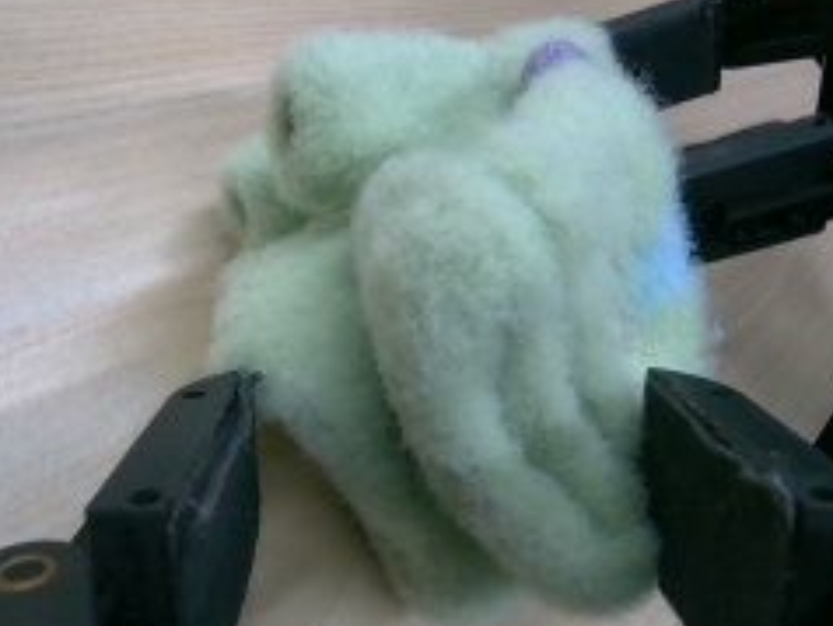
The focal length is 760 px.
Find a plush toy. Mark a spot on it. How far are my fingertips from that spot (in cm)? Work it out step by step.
Where the fingertips would meet: pixel (456, 421), depth ≈ 11.4 cm
Plush toy: pixel (460, 281), depth ≈ 8.3 cm
Ahead = object depth − fingertip depth = 8.3 − 11.4 = -3.1 cm
Right of the fingertips ≈ -0.2 cm
Down from the fingertips ≈ -1.7 cm
Straight-line distance = √(ahead² + right² + down²) = √((-3.1)² + (-0.2)² + (-1.7)²) = 3.5 cm
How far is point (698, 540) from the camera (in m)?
0.08
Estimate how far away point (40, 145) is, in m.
0.12
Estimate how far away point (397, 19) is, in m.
0.19
